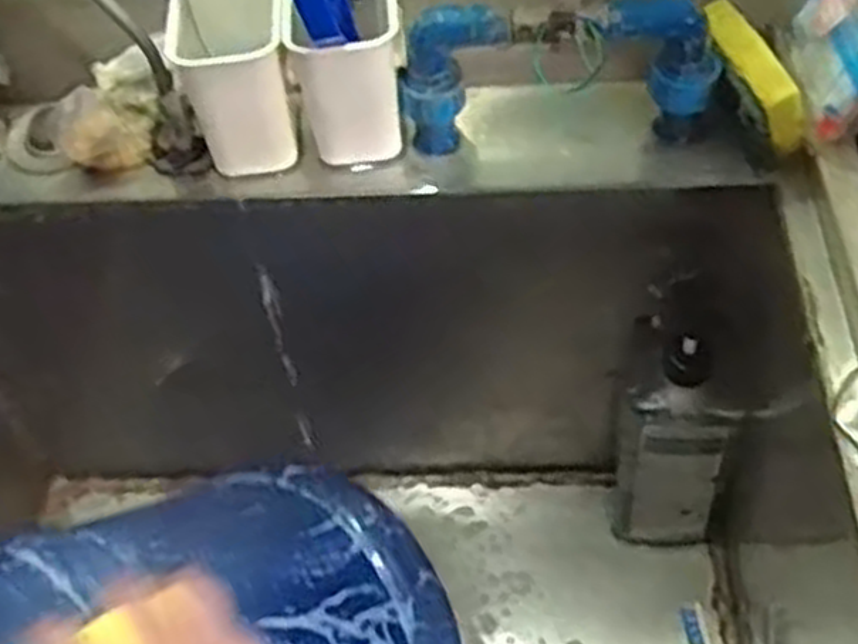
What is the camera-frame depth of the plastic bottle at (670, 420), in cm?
87.8
